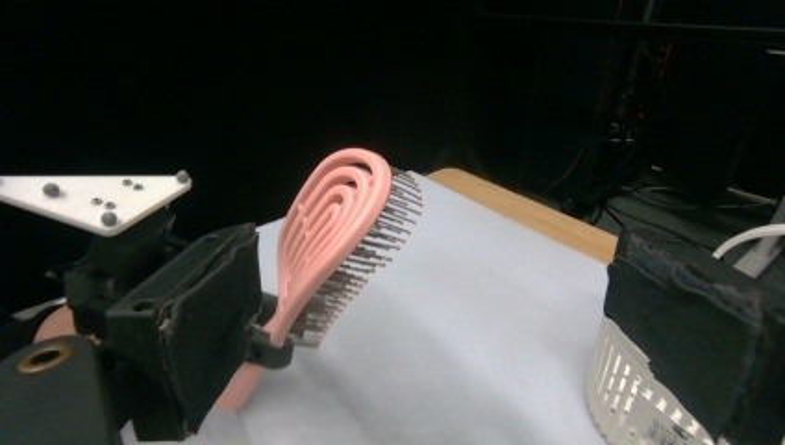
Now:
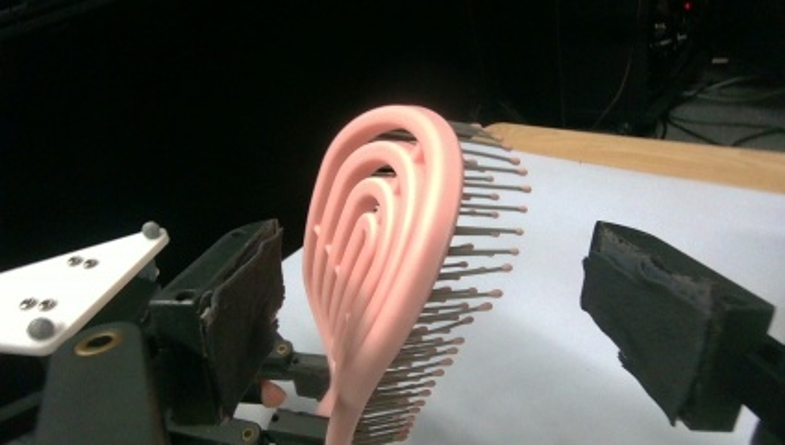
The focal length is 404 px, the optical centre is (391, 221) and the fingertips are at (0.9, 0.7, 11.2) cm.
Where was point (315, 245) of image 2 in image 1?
[296, 216]
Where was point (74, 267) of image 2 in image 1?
[127, 187]
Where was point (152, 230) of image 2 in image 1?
[183, 177]
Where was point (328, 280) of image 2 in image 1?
[298, 239]
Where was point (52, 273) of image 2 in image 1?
[112, 187]
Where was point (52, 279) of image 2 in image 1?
[112, 190]
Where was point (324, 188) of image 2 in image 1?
[312, 184]
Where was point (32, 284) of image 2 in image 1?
[99, 190]
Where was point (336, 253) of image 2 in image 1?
[309, 223]
